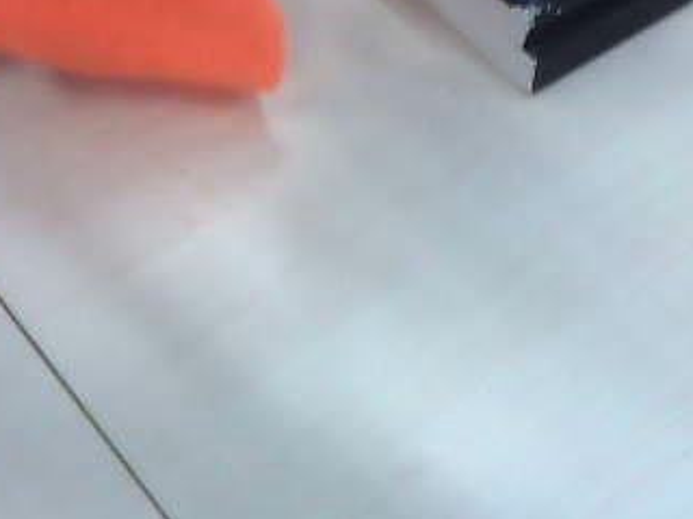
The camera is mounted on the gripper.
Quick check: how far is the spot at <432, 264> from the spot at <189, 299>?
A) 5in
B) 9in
A) 5in
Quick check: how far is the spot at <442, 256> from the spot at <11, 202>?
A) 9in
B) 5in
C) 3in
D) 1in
A) 9in
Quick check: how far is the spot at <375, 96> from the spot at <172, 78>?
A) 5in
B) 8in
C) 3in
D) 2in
A) 5in
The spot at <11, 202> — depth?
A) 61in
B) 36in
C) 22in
C) 22in
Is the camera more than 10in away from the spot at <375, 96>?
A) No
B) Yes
B) Yes
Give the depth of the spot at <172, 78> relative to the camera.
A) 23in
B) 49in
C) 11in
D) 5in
A) 23in
